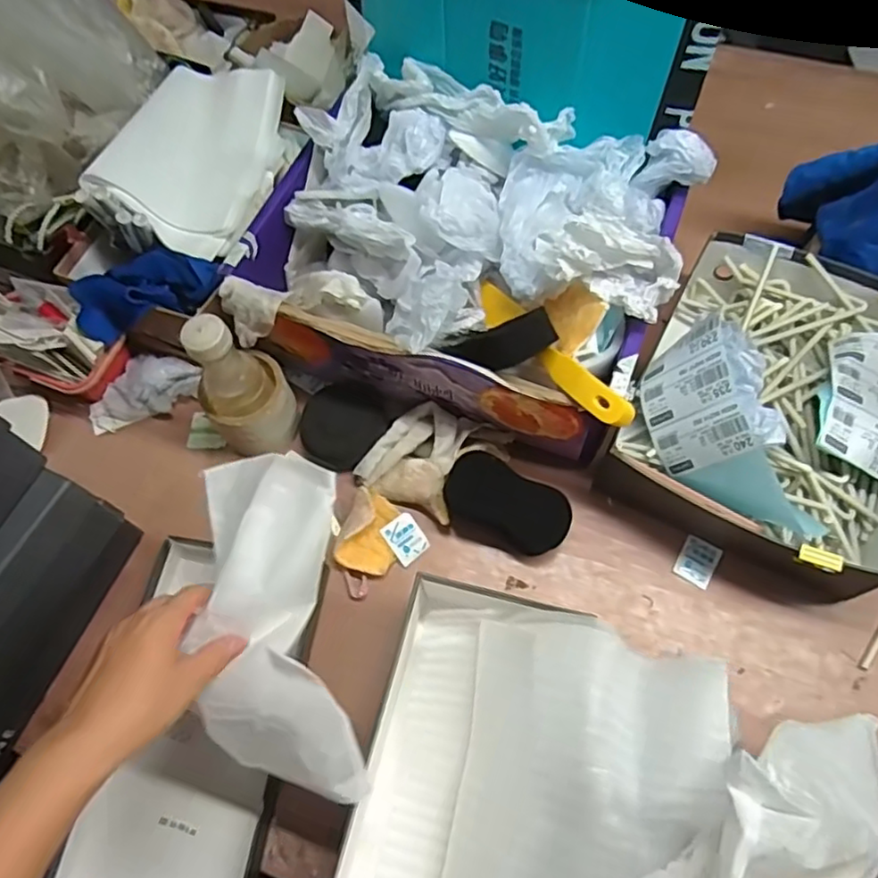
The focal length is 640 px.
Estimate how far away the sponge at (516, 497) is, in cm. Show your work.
Edge pixels: (448, 477), (568, 534)
Real size ≈ 13.2 cm
Size in pixels = √((568 - 448)² + (534 - 477)²) = 133 px
Distance = focal length × real size / size in pixels = 640 × 13.2 / 133 = 63.5 cm
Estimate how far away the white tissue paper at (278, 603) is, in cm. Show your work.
Edge pixels: (273, 452), (308, 790)
Real size ≈ 25.7 cm
Size in pixels = √((308 - 273)² + (790 - 452)²) = 340 px
Distance = focal length × real size / size in pixels = 640 × 25.7 / 340 = 48.4 cm
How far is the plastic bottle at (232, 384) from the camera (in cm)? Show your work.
Edge pixels: (203, 313), (273, 453)
Real size ≈ 15.4 cm
Size in pixels = √((273 - 203)² + (453 - 313)²) = 157 px
Distance = focal length × real size / size in pixels = 640 × 15.4 / 157 = 62.8 cm
